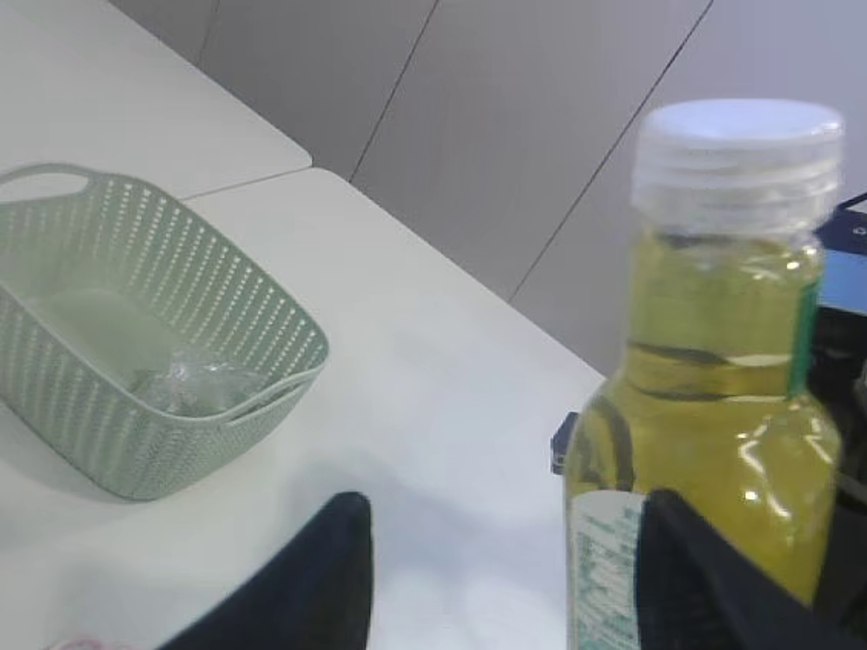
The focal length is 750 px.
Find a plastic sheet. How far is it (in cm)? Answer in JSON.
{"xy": [191, 384], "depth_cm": 49.0}
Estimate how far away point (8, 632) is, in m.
0.365
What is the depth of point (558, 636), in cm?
53.9
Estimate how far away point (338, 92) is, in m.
1.418
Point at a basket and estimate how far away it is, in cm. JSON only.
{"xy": [229, 308], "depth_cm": 54.0}
